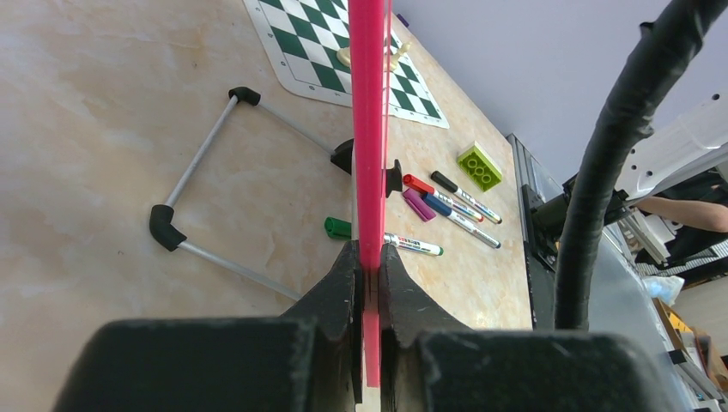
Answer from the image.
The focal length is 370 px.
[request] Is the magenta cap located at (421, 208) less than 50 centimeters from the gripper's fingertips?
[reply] yes
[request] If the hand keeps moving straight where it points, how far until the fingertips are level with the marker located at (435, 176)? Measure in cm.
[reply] ~24.0 centimeters
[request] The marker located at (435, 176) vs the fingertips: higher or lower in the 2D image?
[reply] higher
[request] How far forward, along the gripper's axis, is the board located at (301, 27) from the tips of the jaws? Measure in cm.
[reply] ~35.4 centimeters
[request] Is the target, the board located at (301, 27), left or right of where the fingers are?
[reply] left
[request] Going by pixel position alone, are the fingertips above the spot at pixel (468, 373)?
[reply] yes
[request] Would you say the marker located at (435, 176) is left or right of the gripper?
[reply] right
